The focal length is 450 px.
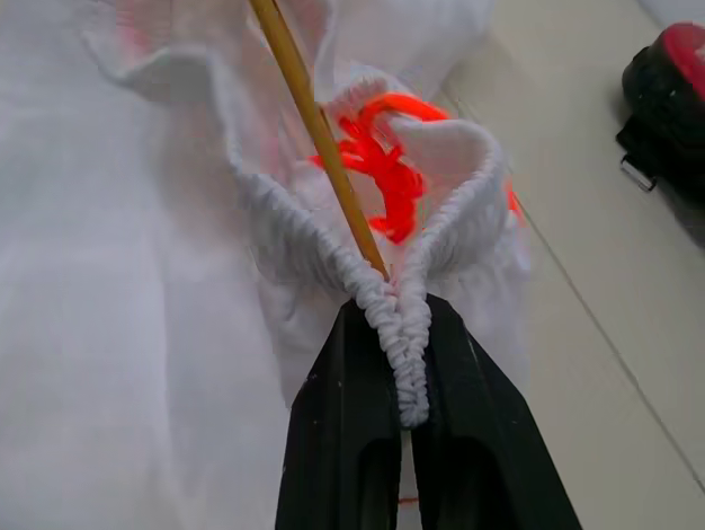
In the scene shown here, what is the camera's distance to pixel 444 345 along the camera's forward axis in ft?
0.22

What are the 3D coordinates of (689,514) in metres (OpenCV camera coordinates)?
(0.191, 0.142, 0.254)

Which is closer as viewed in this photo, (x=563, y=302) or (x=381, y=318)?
(x=381, y=318)

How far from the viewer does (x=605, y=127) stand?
396 millimetres

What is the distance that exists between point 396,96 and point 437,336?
76mm

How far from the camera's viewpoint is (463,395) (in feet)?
0.20

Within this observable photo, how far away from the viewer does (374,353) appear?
0.07 metres

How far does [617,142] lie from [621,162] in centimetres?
2.4

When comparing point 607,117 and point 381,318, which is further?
point 607,117

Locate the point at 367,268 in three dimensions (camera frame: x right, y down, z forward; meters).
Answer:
(0.003, 0.001, 0.076)

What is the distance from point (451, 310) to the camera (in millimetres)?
74

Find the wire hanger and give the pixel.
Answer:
(311, 118)

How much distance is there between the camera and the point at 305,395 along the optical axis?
0.209 feet

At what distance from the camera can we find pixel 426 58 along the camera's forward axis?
299 mm

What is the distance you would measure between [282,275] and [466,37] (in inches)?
11.69

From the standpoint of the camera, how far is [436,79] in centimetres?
31.4

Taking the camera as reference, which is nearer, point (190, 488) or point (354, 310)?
point (354, 310)

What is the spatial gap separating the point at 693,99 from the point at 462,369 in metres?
0.40
